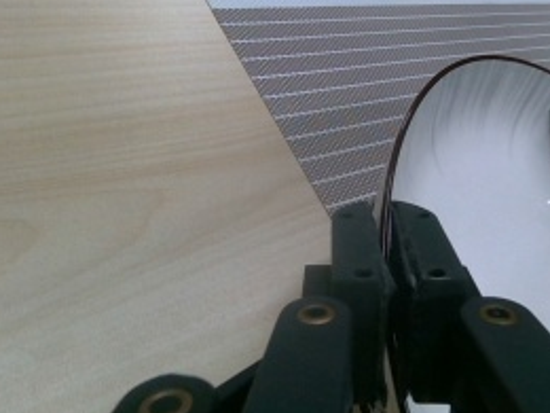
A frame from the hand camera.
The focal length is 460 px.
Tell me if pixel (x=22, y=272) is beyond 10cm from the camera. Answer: yes
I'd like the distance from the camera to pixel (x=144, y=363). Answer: 15.0cm
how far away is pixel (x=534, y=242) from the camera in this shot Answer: 18.0cm
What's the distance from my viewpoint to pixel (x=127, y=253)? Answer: 16.7cm
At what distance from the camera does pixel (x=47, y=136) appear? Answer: 18.3cm
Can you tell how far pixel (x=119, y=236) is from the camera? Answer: 16.9cm
